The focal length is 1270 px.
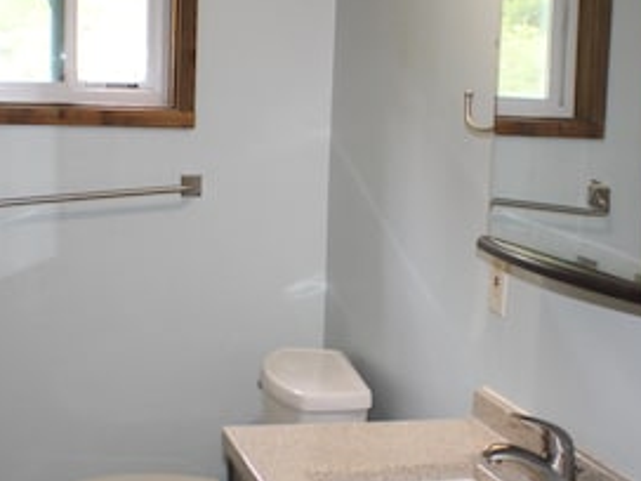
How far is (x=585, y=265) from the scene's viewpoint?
1.80 meters

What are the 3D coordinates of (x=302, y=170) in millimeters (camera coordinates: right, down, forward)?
(-49, -191, 3522)

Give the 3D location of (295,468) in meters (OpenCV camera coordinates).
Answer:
(-0.04, 0.37, 2.03)

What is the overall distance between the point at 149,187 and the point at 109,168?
0.38 ft

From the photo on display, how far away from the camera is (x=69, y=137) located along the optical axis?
337 cm

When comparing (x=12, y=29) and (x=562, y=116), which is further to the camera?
(x=12, y=29)

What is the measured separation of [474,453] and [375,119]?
1153 millimetres

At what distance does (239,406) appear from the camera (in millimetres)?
3576

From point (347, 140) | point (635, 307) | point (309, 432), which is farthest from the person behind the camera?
point (347, 140)

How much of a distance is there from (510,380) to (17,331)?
1599mm

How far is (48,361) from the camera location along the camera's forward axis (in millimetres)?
3438

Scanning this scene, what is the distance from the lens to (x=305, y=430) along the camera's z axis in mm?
2241

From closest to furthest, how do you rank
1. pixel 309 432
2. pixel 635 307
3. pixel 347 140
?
pixel 635 307 → pixel 309 432 → pixel 347 140

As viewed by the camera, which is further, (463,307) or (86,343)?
(86,343)

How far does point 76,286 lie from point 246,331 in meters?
0.48

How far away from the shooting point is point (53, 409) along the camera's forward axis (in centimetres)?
346

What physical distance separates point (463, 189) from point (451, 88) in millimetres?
213

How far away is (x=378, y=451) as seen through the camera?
84.2 inches

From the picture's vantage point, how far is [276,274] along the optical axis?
3.54 m

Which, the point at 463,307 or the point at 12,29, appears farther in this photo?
the point at 12,29

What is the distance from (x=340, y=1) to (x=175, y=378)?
1.13 meters

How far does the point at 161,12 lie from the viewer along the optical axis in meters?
3.45

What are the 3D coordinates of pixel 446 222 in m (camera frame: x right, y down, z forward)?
(0.26, -0.04, 2.61)
